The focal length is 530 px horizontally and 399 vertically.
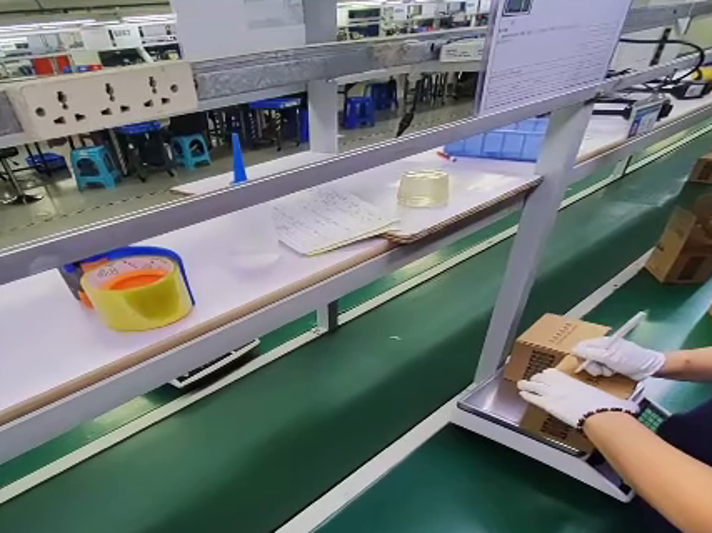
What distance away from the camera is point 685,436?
27.01 inches

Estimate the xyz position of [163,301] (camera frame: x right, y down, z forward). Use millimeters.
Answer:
(-179, 42, 467)

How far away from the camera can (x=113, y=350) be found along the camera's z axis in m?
0.475

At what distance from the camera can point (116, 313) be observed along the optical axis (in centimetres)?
45.1

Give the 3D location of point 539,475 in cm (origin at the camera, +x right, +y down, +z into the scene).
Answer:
(32.0, 48.4, 90.4)

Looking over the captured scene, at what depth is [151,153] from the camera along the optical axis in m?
5.718

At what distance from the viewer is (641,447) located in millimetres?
640

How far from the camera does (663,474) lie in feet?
1.965

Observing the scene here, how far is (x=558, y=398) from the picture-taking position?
799 mm

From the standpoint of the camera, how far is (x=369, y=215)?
27.97 inches

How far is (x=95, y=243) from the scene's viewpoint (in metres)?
0.302

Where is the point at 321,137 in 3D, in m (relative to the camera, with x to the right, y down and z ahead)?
(-0.076, -0.312, 1.090)
